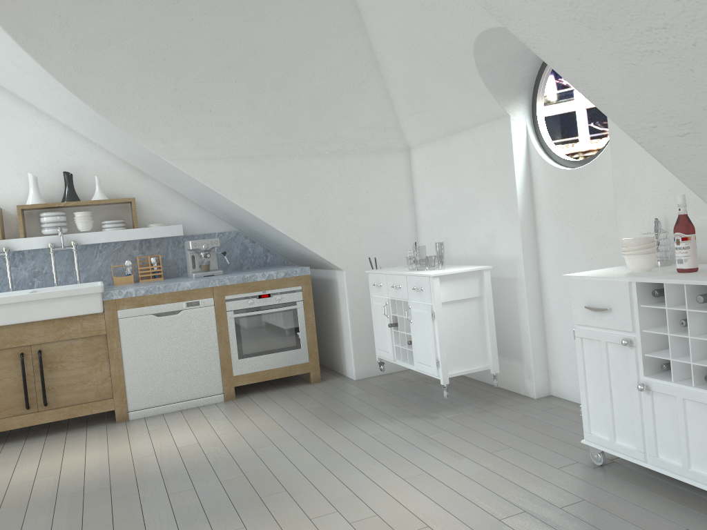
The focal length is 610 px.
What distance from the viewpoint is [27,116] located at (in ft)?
16.8

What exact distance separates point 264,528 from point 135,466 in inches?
49.5

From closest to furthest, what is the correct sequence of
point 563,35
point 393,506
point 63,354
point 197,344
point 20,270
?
point 563,35 → point 393,506 → point 63,354 → point 197,344 → point 20,270

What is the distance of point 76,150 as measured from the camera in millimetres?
5247

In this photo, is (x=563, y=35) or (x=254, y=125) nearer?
(x=563, y=35)

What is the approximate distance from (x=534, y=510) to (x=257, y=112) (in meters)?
3.19

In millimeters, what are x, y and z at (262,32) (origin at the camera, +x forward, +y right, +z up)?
(3906, -584, 1370)

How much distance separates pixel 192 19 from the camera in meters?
3.68

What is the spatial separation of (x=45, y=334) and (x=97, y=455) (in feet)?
3.34

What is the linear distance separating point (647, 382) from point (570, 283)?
22.0 inches

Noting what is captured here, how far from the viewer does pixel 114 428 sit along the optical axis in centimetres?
432

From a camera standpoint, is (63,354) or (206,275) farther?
(206,275)

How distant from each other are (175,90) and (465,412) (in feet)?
9.41

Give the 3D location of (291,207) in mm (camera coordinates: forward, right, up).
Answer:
(4840, -489, 311)

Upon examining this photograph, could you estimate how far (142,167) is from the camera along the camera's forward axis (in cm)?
523

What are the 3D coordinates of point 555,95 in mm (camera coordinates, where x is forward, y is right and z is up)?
(38543, 12718, 9518)

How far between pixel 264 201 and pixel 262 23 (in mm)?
1395

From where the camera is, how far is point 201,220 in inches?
222

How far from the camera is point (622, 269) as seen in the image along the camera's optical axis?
2.94 metres

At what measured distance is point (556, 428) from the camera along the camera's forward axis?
11.3ft

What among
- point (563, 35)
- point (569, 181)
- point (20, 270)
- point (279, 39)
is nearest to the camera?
point (563, 35)

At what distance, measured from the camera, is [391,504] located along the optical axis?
107 inches
